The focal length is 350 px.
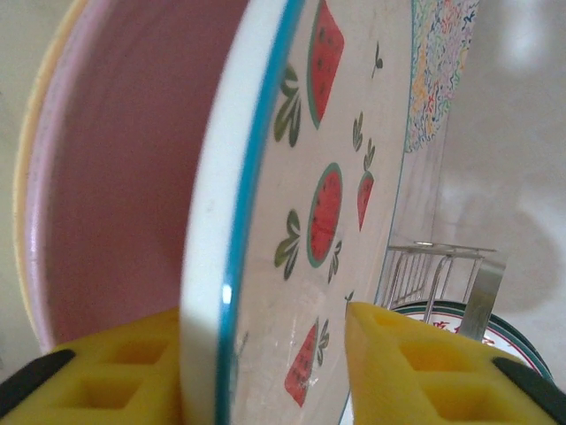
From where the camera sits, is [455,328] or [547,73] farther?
[547,73]

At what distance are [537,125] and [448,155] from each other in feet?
0.367

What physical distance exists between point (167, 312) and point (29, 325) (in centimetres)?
5.7

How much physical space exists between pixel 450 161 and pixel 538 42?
0.575 ft

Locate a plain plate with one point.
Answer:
[115, 176]

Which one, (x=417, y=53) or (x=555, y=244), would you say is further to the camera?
(x=555, y=244)

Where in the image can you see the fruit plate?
(329, 199)

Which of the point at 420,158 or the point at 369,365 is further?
the point at 420,158

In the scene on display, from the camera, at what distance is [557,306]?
1.715ft

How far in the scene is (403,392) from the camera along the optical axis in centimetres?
5.4

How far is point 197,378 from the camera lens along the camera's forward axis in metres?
0.057

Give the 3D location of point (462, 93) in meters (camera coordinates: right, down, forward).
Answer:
(0.238, -0.154, 0.451)

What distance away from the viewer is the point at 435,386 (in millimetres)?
57

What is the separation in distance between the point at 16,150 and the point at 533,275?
2.079 feet

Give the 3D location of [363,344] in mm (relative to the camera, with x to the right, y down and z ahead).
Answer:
(18, 29, 75)

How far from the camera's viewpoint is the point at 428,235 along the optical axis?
1.884 ft

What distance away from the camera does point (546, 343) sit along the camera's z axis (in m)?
0.567

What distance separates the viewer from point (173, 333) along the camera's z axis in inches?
2.84

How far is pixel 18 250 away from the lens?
97 mm
